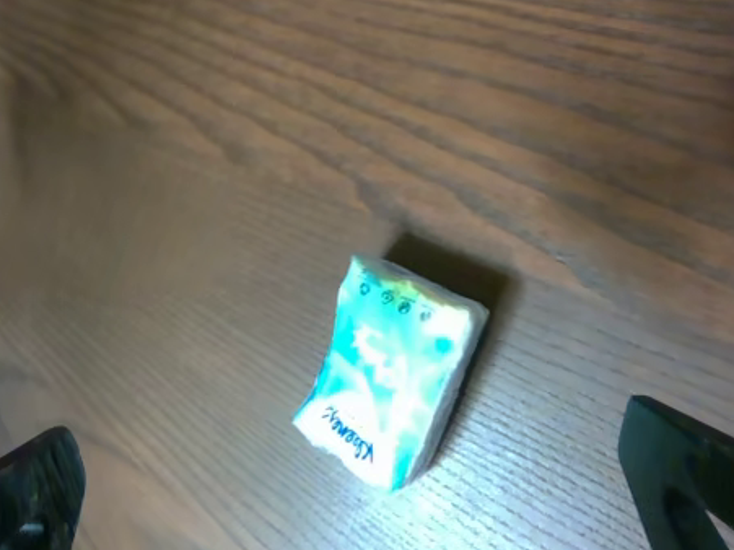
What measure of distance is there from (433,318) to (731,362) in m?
0.090

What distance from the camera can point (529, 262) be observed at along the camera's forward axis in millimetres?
194

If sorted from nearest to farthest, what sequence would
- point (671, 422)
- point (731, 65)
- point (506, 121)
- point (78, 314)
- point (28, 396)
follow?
point (671, 422) → point (731, 65) → point (506, 121) → point (78, 314) → point (28, 396)

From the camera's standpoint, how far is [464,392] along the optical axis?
0.205 meters

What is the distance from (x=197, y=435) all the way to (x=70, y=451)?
192 mm

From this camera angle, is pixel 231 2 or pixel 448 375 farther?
pixel 231 2

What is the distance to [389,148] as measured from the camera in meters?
0.220

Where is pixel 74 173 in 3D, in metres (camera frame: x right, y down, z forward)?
(-0.187, -0.065, 0.325)

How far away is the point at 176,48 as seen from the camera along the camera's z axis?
0.280 meters

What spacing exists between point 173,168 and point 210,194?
0.033m

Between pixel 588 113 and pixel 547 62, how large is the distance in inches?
0.95

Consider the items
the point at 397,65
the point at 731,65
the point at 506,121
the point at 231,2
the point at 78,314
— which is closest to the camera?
the point at 731,65

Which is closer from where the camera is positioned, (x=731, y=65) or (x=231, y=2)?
(x=731, y=65)

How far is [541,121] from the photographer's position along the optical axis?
19.1 centimetres

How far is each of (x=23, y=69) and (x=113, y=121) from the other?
11.5cm

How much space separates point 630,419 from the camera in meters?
0.095

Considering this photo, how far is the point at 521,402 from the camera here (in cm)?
19.5

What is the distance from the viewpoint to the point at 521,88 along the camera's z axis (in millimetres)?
194

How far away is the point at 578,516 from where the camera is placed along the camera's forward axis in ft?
0.611

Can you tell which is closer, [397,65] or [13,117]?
[397,65]

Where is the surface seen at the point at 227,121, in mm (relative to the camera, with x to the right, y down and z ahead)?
(-71, -78, 262)

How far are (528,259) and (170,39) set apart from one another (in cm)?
22.5

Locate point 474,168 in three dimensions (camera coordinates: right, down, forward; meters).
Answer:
(0.041, -0.041, 0.203)
